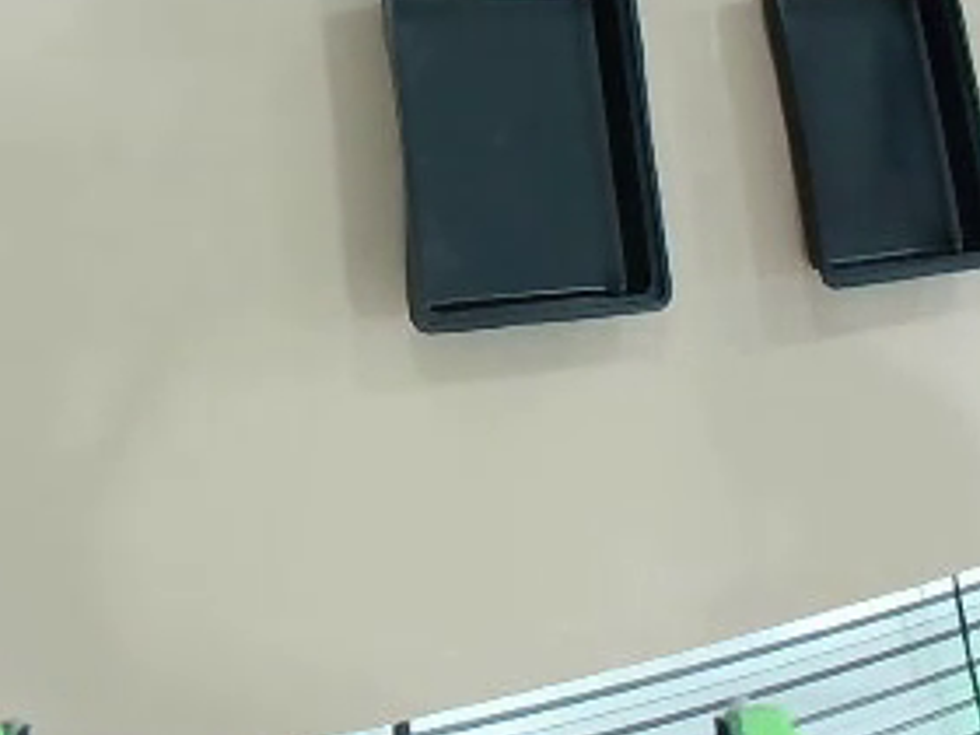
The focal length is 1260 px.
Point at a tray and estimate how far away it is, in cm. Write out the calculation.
Location: (533, 215)
Edges: (403, 143), (644, 119)
Size in pixels = sqrt((644 - 403)**2 + (143 - 119)**2) = 242 px
Real size ~ 12.6 cm
Depth = focal length * real size / size in pixels = 1260 * 12.6 / 242 = 65.6 cm
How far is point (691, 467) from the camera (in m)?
0.665
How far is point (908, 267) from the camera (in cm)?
66.4
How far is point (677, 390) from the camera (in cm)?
66.4
